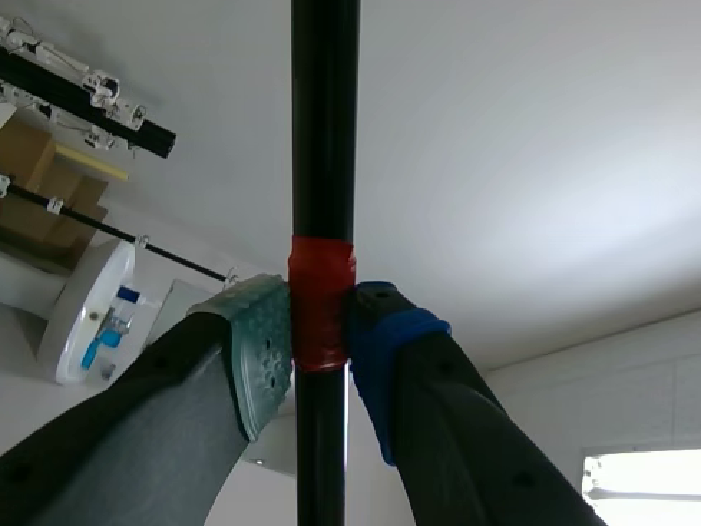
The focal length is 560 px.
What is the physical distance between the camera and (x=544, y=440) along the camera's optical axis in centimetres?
234.5

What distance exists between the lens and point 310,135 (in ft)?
0.363

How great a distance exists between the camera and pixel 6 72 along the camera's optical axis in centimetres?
165.7

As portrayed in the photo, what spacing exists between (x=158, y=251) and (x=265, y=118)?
543 mm

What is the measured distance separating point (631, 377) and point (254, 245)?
165.5cm

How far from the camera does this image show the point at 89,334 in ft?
7.437

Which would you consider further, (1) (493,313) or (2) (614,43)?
(1) (493,313)

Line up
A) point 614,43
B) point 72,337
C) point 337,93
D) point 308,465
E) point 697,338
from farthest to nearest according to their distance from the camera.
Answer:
point 72,337 > point 697,338 > point 614,43 > point 308,465 > point 337,93

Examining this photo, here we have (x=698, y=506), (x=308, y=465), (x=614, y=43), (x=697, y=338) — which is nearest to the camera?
(x=308, y=465)

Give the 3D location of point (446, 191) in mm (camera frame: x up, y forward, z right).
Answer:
(232, 1823, 312)

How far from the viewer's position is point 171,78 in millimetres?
1730

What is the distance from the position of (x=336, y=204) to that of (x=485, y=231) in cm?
189.3

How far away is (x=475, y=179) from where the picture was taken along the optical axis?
1.728 meters

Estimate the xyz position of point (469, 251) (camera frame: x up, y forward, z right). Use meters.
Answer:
(0.042, 2.082, 0.443)

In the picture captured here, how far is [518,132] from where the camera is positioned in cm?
151.0

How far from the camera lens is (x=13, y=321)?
7.468ft

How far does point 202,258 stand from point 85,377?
0.735 metres

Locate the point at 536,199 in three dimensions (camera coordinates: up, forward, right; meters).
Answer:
(0.194, 1.716, 0.575)

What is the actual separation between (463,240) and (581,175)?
55.3cm

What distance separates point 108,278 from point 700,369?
2126mm

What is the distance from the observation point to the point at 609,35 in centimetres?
119.2

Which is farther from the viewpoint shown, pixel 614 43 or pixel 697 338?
pixel 697 338
